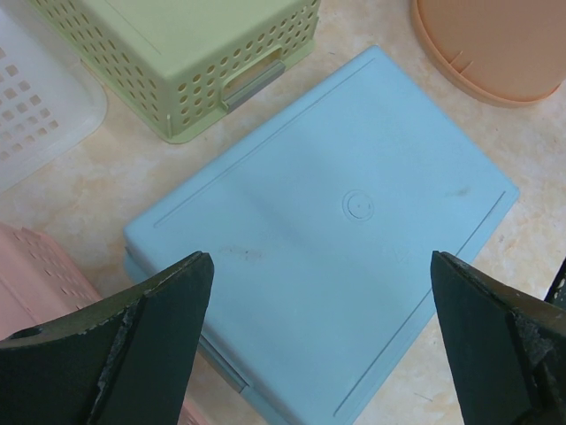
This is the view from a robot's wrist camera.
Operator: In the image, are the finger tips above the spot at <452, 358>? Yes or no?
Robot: yes
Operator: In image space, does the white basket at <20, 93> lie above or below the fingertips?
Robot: above
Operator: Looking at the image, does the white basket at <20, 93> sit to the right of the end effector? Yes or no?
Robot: no
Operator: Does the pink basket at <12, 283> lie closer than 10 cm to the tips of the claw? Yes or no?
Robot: no
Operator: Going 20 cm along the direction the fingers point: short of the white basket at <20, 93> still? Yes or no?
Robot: no
